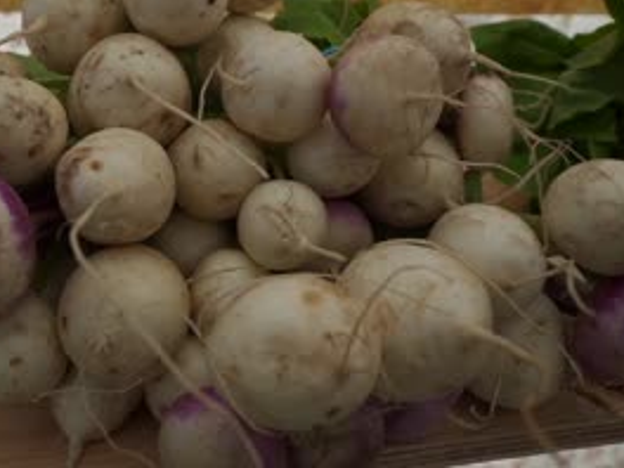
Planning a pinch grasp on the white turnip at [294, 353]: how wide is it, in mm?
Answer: 68 mm.
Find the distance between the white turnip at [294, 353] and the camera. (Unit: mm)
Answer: 374 mm.
